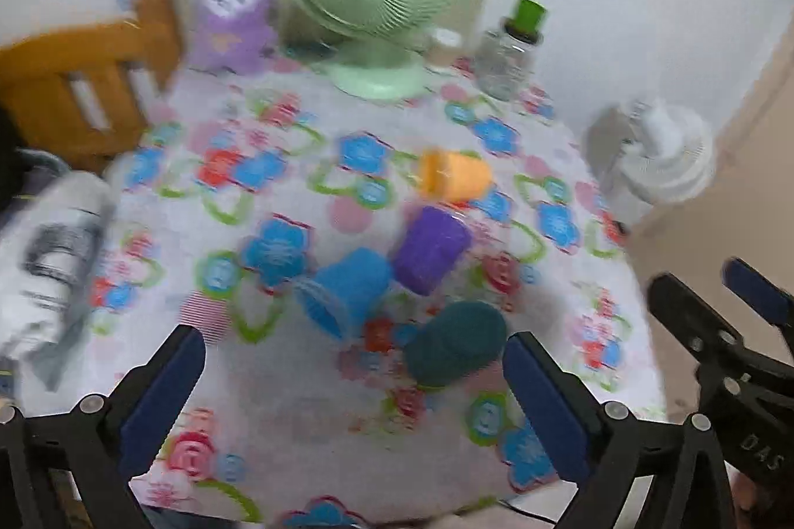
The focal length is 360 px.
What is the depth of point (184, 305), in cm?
34.1
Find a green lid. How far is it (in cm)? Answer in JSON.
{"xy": [528, 14], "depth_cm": 44.5}
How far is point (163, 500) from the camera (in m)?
0.23
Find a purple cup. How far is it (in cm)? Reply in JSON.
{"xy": [436, 238], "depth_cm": 34.1}
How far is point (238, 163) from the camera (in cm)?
44.8
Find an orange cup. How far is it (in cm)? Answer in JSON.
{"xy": [450, 178], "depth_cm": 38.5}
